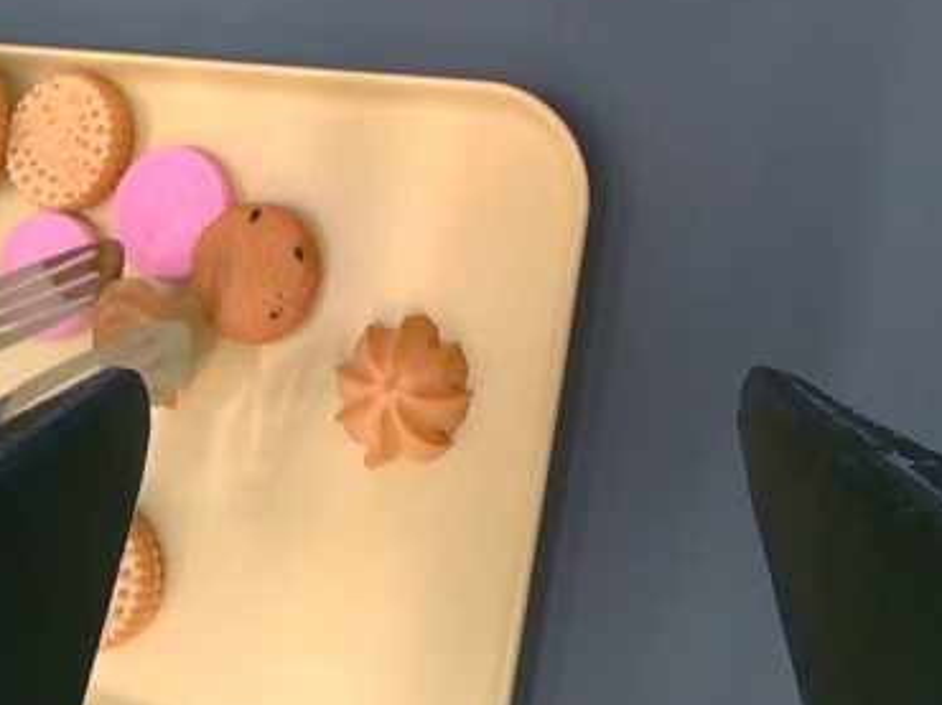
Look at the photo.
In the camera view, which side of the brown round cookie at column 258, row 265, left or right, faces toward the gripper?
Right.
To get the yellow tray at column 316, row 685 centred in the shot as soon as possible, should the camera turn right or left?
Left.
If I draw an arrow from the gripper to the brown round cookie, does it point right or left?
Left.
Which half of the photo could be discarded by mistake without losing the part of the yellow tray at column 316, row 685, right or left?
Right.
